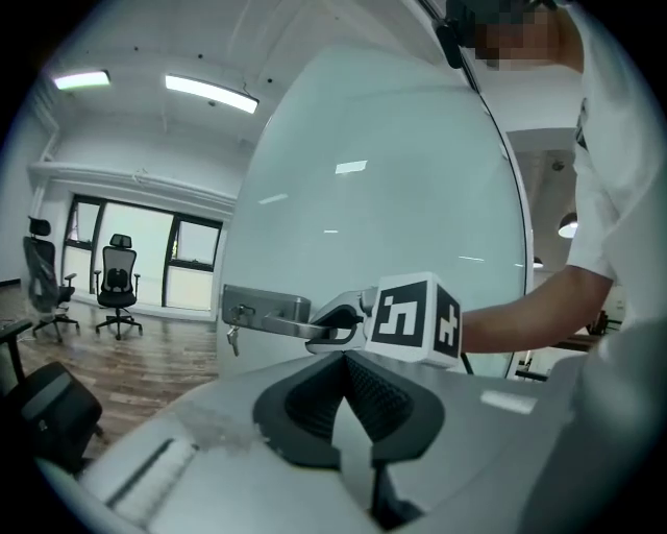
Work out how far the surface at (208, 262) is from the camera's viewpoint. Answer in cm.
227.3
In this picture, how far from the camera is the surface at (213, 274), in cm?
220.0
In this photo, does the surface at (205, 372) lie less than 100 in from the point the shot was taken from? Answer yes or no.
yes
